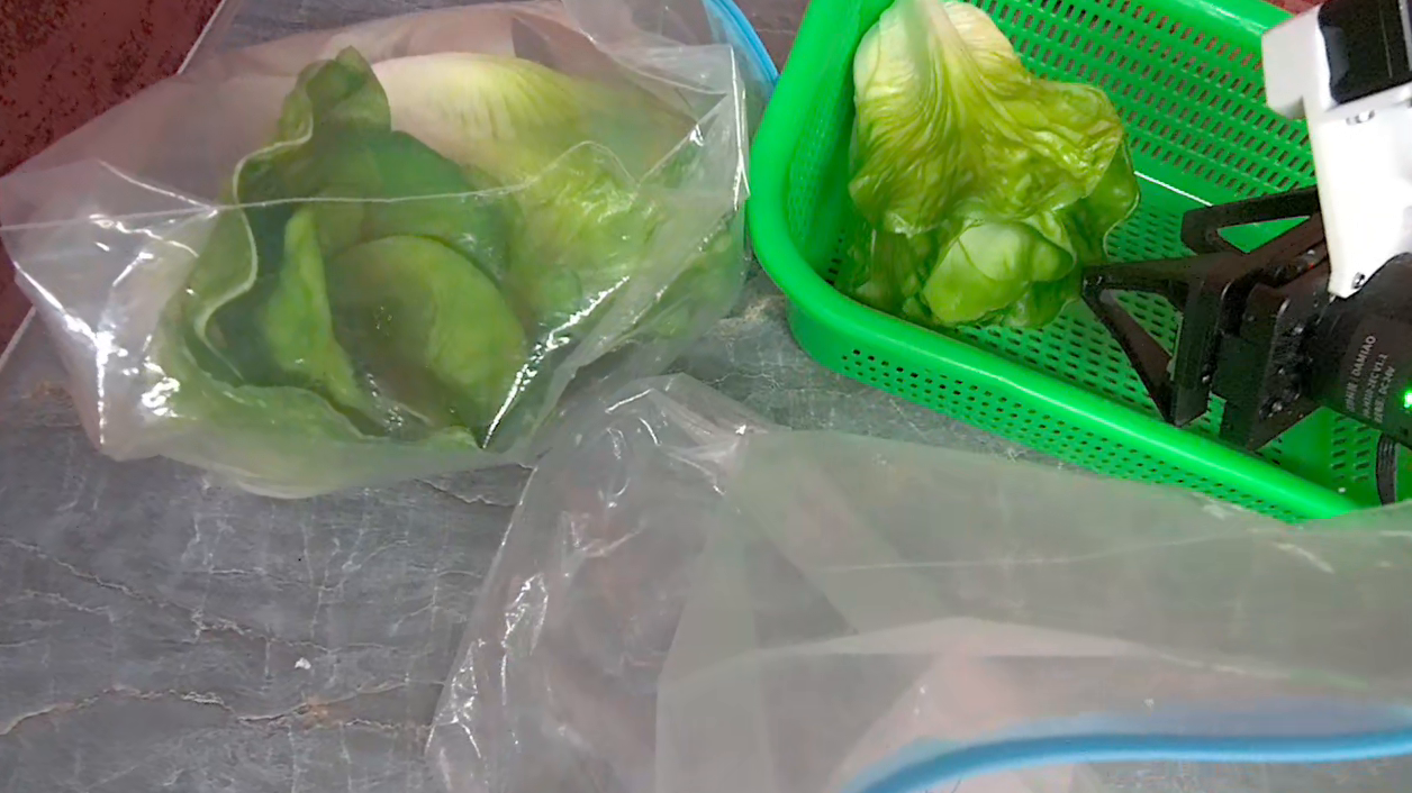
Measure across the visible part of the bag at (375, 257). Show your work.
Real size ≈ 20.2 cm
Endpoints: (64, 359), (749, 136)
Size in pixels = √((749 − 64)² + (359 − 136)²) = 720 px
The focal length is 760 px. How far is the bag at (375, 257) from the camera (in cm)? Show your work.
Distance = focal length × real size / size in pixels = 760 × 20.2 / 720 = 21.3 cm
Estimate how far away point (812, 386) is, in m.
0.394
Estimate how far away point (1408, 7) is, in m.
0.236
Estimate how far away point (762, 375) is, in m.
0.392
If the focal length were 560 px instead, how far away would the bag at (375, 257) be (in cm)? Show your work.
Distance = focal length × real size / size in pixels = 560 × 20.2 / 720 = 15.7 cm
